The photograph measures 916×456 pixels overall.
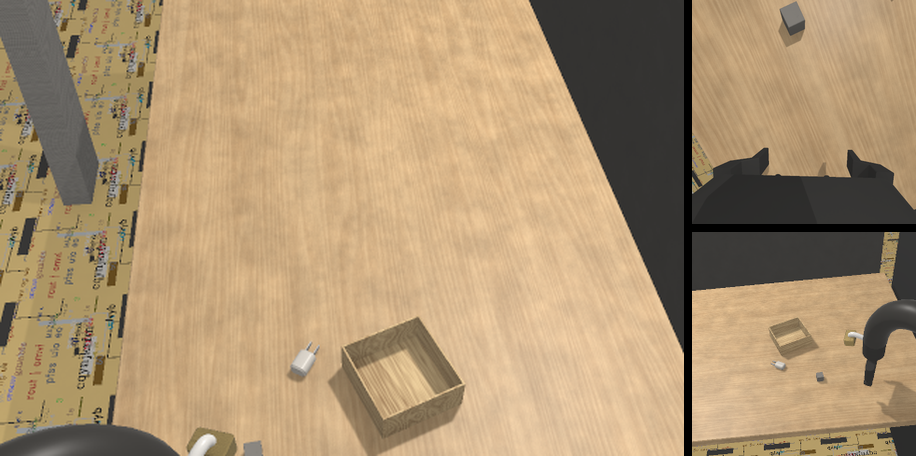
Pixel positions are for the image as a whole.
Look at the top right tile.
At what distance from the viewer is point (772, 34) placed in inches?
6.95

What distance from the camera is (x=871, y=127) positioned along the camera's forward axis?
0.195m

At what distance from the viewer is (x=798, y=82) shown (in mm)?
185

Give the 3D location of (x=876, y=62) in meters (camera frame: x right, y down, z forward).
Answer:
(0.111, -0.076, 0.182)

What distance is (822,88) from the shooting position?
186 millimetres

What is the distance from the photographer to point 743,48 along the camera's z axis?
0.179m

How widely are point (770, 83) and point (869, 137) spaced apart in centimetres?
17.7

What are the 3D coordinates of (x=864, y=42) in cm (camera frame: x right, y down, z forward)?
(9.1, -10.4, 17.8)

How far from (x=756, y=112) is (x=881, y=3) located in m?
0.241

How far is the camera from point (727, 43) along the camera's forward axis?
0.178m

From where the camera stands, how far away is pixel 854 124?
194 millimetres

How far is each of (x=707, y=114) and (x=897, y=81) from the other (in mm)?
288

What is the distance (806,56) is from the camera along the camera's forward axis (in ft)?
0.592

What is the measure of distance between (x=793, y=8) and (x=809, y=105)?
0.399 ft
